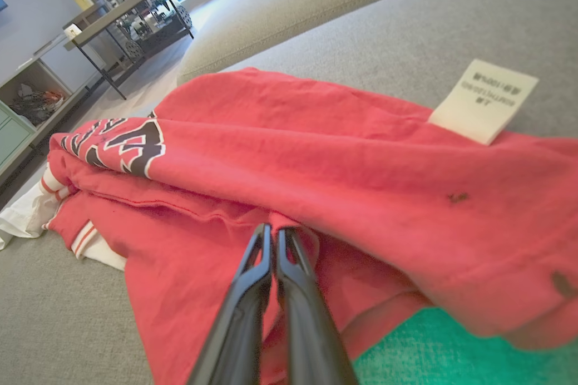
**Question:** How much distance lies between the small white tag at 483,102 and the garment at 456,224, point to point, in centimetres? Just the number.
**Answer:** 5.9

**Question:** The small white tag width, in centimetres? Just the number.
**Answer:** 2.6

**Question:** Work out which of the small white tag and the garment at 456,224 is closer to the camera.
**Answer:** garment

